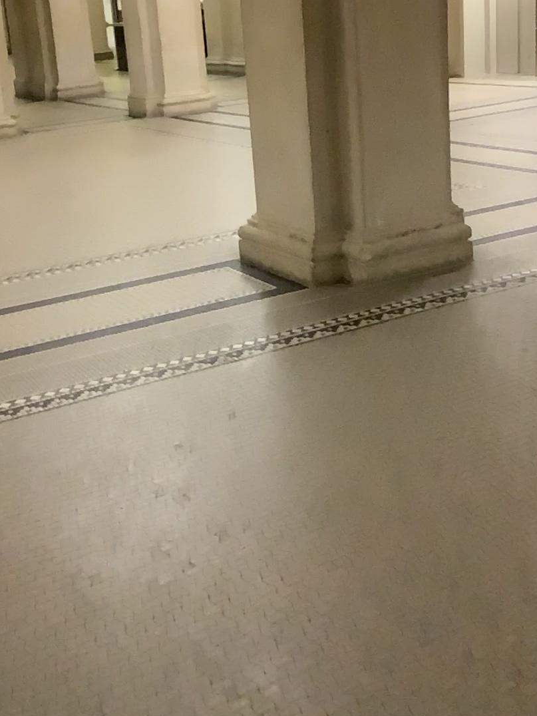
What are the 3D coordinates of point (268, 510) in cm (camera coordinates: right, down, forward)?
(0, 45, 318)

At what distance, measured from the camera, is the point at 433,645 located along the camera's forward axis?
2.52m

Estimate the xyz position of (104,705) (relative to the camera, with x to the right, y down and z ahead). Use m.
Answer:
(-0.36, 0.76, 2.40)

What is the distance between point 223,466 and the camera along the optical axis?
137 inches

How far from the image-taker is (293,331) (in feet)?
15.6

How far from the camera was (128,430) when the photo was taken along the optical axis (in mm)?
3819

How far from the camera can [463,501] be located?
124 inches

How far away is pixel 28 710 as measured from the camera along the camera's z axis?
7.87 feet

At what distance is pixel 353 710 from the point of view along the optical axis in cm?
233

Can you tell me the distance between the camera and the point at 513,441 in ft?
11.5

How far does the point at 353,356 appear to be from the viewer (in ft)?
14.4
